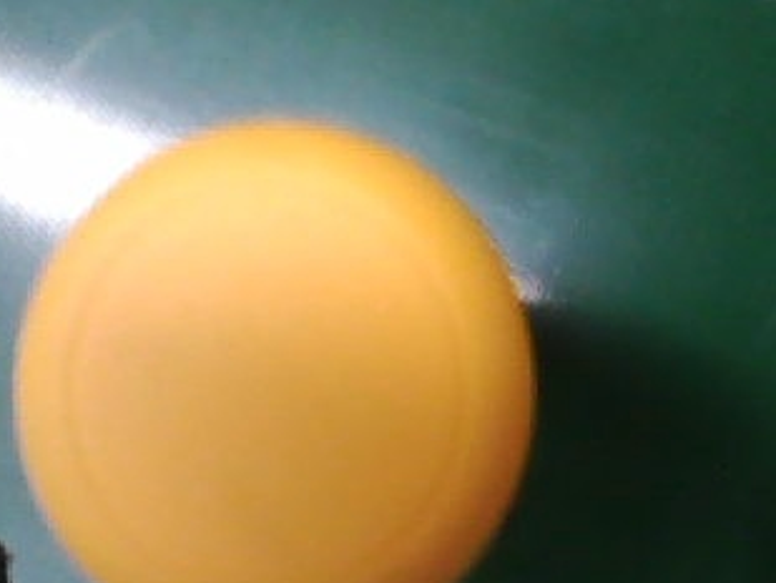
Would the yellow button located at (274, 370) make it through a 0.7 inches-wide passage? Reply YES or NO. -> NO
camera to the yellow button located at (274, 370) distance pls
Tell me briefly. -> The yellow button located at (274, 370) lies at roughly 3.7 inches from the camera.
